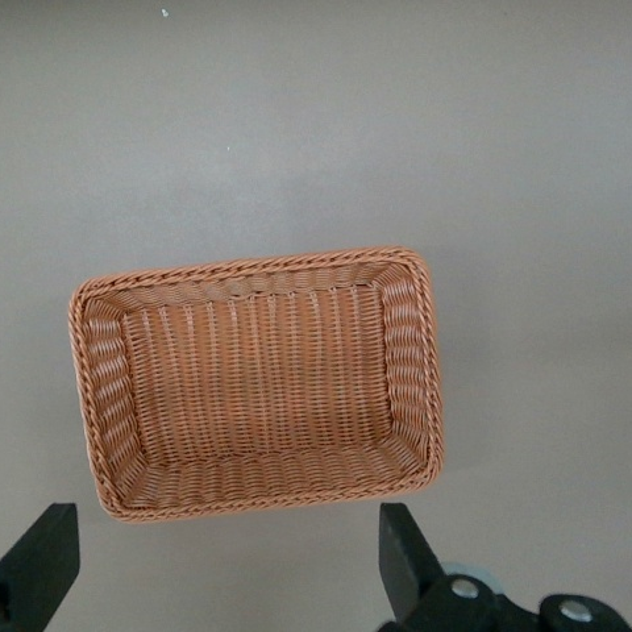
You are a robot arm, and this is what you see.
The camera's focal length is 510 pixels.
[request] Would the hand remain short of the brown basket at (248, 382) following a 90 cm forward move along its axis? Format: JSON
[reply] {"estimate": false}
